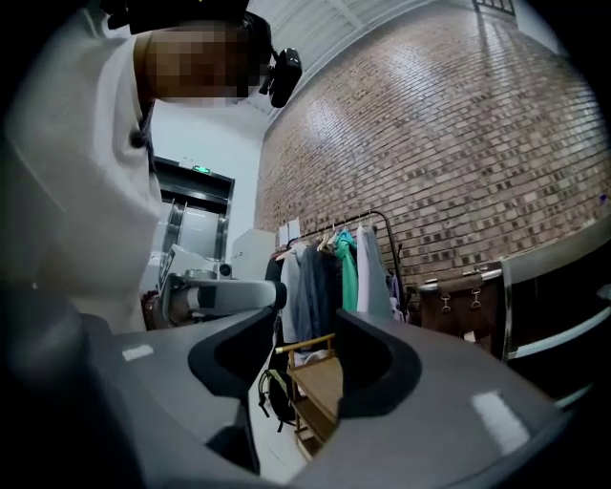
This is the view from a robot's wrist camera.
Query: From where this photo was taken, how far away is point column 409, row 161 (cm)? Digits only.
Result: 86.7
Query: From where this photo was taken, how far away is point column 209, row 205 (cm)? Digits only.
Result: 216.5
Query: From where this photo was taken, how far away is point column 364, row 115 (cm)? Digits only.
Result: 115.3
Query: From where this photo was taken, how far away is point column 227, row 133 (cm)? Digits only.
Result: 244.9
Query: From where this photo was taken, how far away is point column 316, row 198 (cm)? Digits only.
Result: 152.4
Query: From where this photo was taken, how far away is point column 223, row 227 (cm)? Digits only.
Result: 223.5
